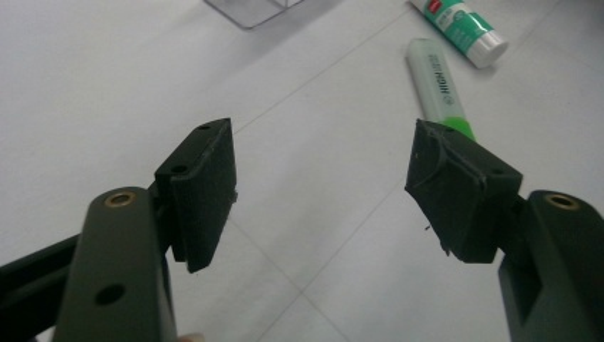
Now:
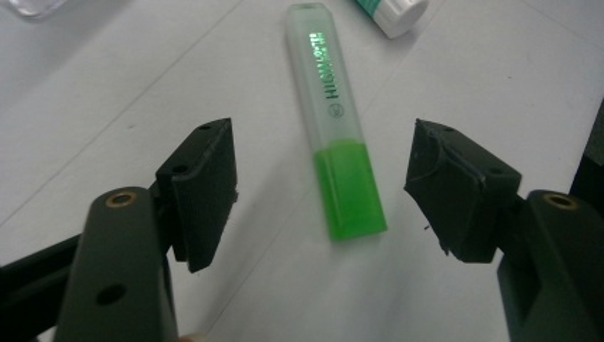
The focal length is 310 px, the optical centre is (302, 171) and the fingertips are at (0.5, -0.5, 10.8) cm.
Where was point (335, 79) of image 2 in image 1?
[447, 83]
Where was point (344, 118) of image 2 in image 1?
[453, 106]
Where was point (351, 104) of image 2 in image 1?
[457, 99]
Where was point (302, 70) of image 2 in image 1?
[423, 76]
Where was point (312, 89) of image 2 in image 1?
[431, 86]
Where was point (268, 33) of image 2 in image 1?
[393, 55]
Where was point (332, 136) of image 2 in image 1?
[444, 118]
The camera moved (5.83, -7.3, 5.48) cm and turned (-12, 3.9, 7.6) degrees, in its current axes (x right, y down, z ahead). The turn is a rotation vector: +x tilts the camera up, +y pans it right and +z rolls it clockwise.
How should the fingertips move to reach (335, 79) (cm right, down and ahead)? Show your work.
In image 1: (447, 83)
Lens distortion: small
Without the rotation = (447, 83) rotated by (12, -3.9, -7.6) degrees = (416, -8)
Disparity in y = -8 − 79 = -87 px
Pixels from centre = -8 − 171 = -179 px
Depth = (focal length × move down − pixels from centre × move ahead) / disparity = (310 × (-7.3) − (-179) × 5.48) / (-87) = (-2263 − (-980.92)) / (-87) = -1282.08 / (-87) = 14.7 cm
Right of the camera = (x − centre x) × depth / focal length = (335 − 302) × 14.7 / 310 = 1.6 cm
Down from the camera = (y − centre y) × depth / focal length = (79 − 171) × 14.7 / 310 = -4.4 cm
From the fingertips = (right, down, depth) − fingertips = (1.6, -4.4, 14.7) − (0.5, -0.5, 10.8) = (1.1, -3.9, 3.9) cm
If I closed now, would that point be between the fingertips? no
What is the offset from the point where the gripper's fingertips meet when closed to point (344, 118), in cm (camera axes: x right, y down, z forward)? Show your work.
In image 1: (453, 106)
Lens distortion: small
Without the rotation = (453, 106) rotated by (12, -3.9, -7.6) degrees = (423, 18)
Disparity in y = 18 − 118 = -100 px
Pixels from centre = 18 − 171 = -153 px
Depth = (focal length × move down − pixels from centre × move ahead) / disparity = (310 × (-7.3) − (-153) × 5.48) / (-100) = (-2263 − (-838.44)) / (-100) = -1424.56 / (-100) = 14.2 cm
Right of the camera = (x − centre x) × depth / focal length = (344 − 302) × 14.2 / 310 = 1.9 cm
Down from the camera = (y − centre y) × depth / focal length = (118 − 171) × 14.2 / 310 = -2.4 cm
From the fingertips = (right, down, depth) − fingertips = (1.9, -2.4, 14.2) − (0.5, -0.5, 10.8) = (1.4, -1.9, 3.4) cm
If I closed now, would that point be between the fingertips? no
